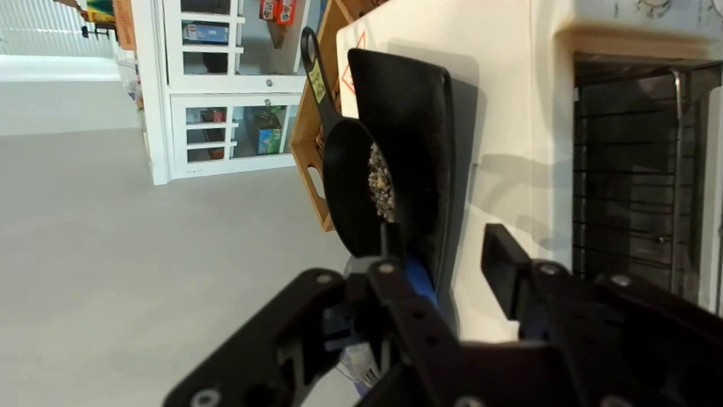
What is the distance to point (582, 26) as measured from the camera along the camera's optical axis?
18.0 centimetres

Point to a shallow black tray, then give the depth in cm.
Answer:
[415, 124], 23.7 cm

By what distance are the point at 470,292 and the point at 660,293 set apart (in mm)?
141

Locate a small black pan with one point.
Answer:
[347, 181]

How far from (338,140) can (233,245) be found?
6.226ft

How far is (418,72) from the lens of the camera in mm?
221

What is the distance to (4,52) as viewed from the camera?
1.822m

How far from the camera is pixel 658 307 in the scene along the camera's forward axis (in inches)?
4.18

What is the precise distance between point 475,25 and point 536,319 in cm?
16.5

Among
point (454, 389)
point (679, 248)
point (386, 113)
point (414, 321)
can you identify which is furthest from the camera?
point (679, 248)

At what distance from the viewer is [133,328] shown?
165.2 centimetres

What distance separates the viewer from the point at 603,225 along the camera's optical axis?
13.84 inches

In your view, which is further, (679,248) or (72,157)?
(72,157)

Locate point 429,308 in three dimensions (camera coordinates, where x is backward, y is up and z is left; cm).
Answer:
(-9.9, -2.5, -1.5)

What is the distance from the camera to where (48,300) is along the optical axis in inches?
63.89

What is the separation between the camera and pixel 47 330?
155.7 cm

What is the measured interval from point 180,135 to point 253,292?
82.6cm

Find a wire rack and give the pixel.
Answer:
[677, 158]

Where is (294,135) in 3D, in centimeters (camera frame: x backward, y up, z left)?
(-72.7, 12.2, 12.4)
